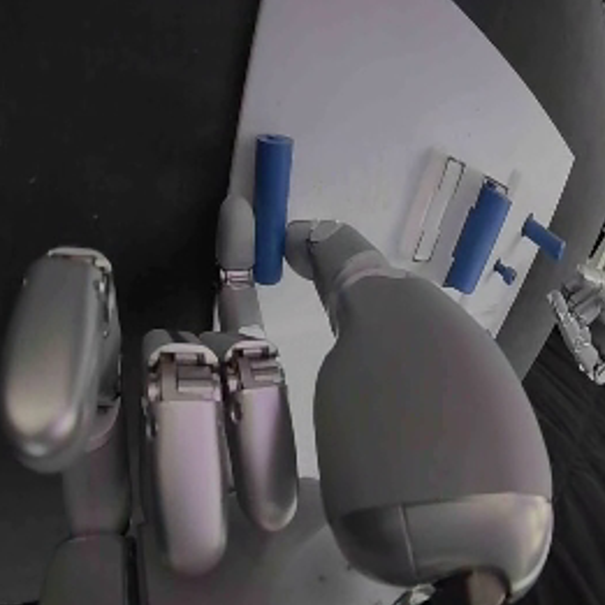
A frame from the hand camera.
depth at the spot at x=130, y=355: 0.137 m.
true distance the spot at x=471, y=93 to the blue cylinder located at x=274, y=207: 0.138 m.
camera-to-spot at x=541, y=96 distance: 0.195 m.
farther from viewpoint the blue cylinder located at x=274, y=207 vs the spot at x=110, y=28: The blue cylinder located at x=274, y=207.
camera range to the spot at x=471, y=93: 0.156 m.
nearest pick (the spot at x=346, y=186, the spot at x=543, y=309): The spot at x=346, y=186.
